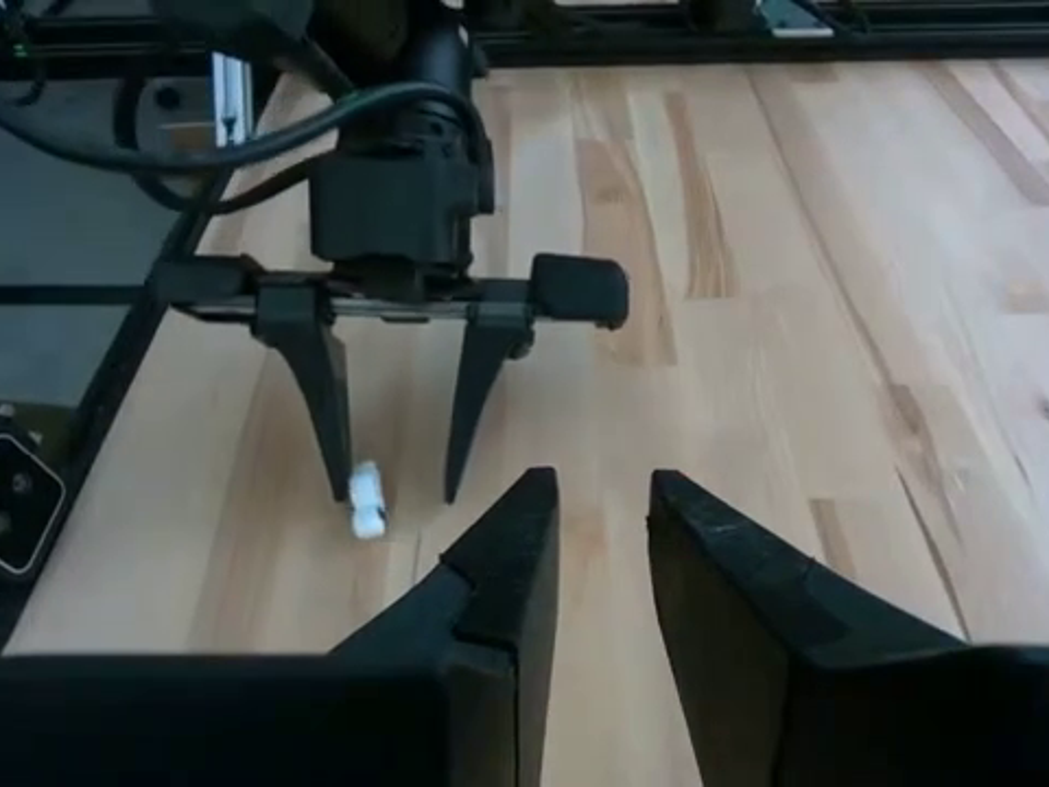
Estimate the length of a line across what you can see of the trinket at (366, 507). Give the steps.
Real size ≈ 3.1 cm
Opposite edges: (364, 462), (369, 538)
Size in pixels = sqrt((369 - 364)^2 + (538 - 462)^2) = 76 px
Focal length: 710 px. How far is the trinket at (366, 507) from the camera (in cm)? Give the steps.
Depth = focal length * real size / size in pixels = 710 * 3.1 / 76 = 29.0 cm
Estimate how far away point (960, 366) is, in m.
0.35
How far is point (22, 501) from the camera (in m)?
0.27
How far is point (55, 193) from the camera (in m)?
1.93
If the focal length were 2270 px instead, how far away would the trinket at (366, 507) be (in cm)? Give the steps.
Depth = focal length * real size / size in pixels = 2270 * 3.1 / 76 = 92.6 cm
